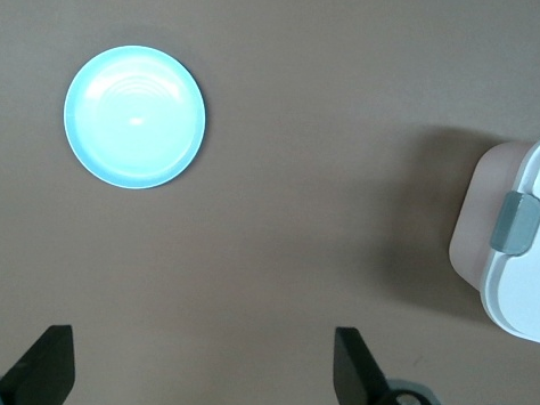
Question: Estimate depth: the blue plate at column 135, row 106. In centimetres, please. Return JSON.
Answer: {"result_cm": 58.3}

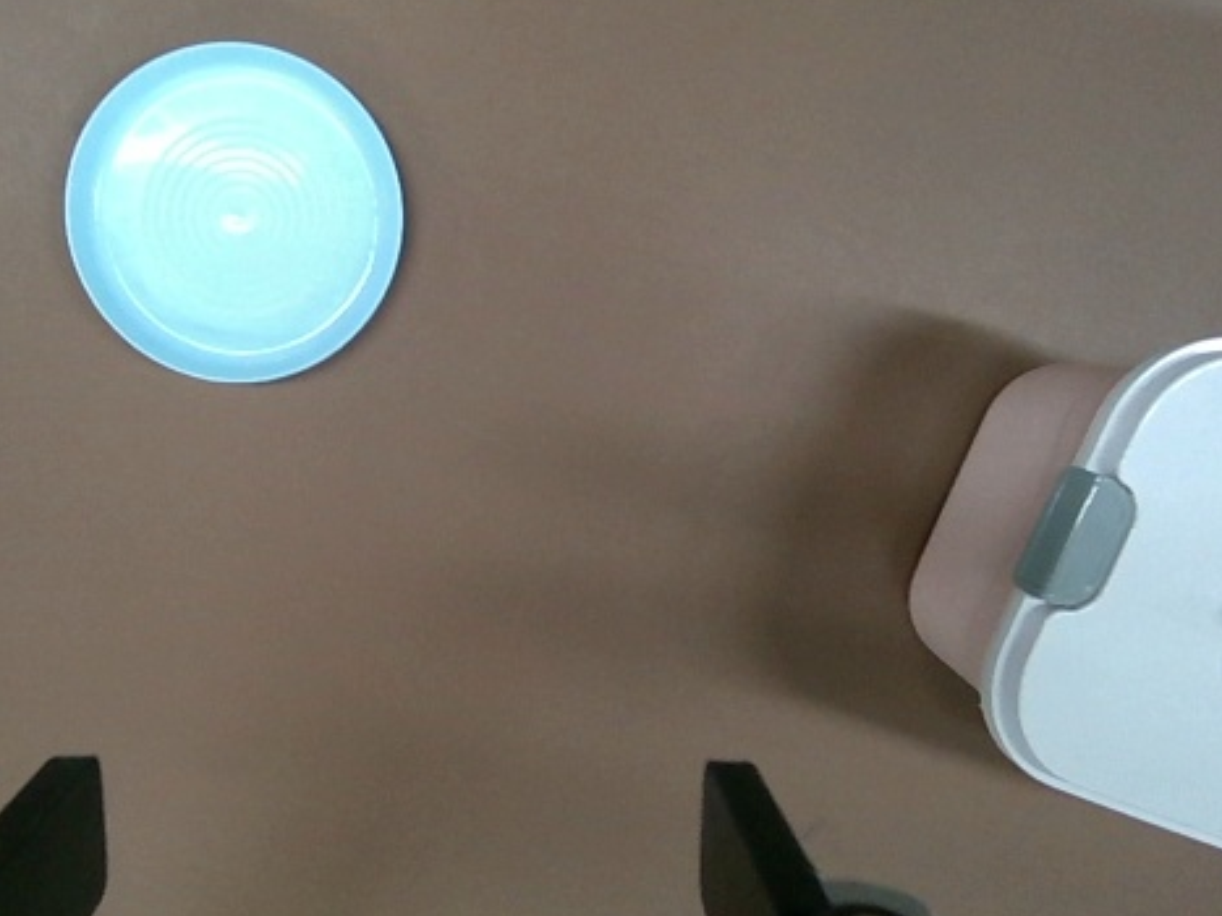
Question: Estimate depth: the blue plate at column 234, row 181. In centimetres, please. Return JSON.
Answer: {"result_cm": 56.6}

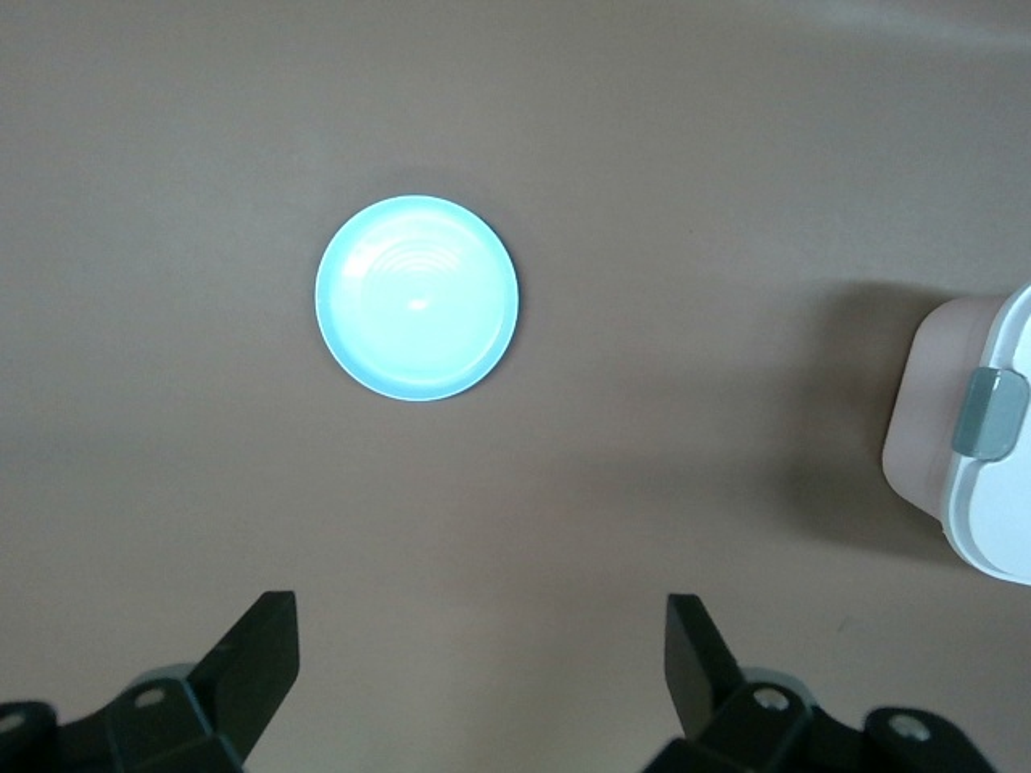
Question: Estimate depth: the blue plate at column 416, row 289. In centimetres, please. Return JSON.
Answer: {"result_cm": 57.4}

